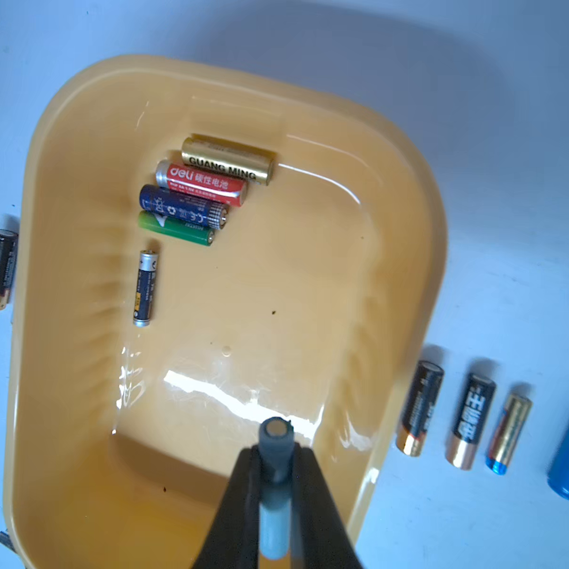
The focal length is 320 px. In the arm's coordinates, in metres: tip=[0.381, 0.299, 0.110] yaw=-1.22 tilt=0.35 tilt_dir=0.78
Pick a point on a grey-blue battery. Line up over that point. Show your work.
Grey-blue battery: pixel (277, 433)
Going straight down, the gripper lands at: (271, 465)
Error right in the image ≈ 0.003 m
Error up in the image ≈ 0.013 m
Image right, in the arm's axes = (cos(yaw), sin(yaw)) = (cos(-1.22), sin(-1.22)) = (0.344, -0.939)
Image up, in the arm's axes = (-sin(yaw), cos(yaw)) = (0.939, 0.344)
Move = error right * image right + error up * image up = 0.003 * (0.344, -0.939) + 0.013 * (0.939, 0.344) = (0.013, 0.002) m
Target = tip + move = (0.381, 0.299) + (0.013, 0.002) = (0.394, 0.301) m
Length of the move = sqrt(0.013^2 + 0.002^2) = 0.013 m
Already lined up (within 0.02 m)? 0.013 < 0.02, so yes
